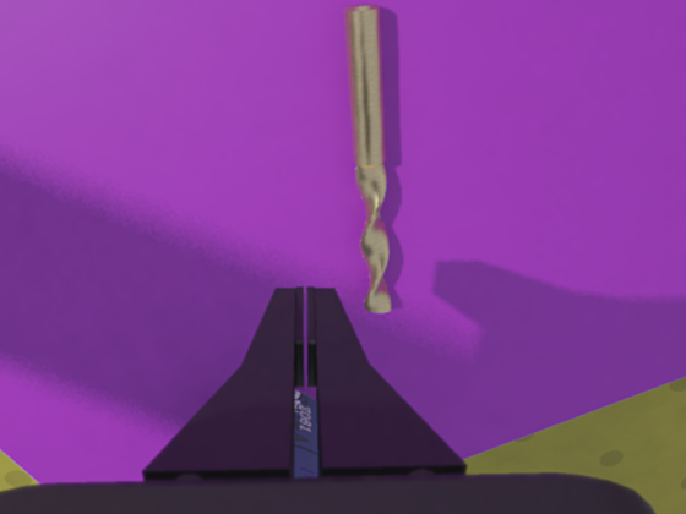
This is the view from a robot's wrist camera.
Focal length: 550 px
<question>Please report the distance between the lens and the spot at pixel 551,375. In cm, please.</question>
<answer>Approximately 27.5 cm.</answer>
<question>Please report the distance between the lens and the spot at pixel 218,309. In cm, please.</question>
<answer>Approximately 23.9 cm.</answer>
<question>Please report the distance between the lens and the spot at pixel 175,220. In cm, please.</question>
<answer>Approximately 21.7 cm.</answer>
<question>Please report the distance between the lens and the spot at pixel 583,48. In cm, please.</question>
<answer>Approximately 19.9 cm.</answer>
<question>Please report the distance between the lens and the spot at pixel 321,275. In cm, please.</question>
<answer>Approximately 23.5 cm.</answer>
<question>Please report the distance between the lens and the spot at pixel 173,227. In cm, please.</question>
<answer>Approximately 21.8 cm.</answer>
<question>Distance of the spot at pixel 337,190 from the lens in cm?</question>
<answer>21.7 cm.</answer>
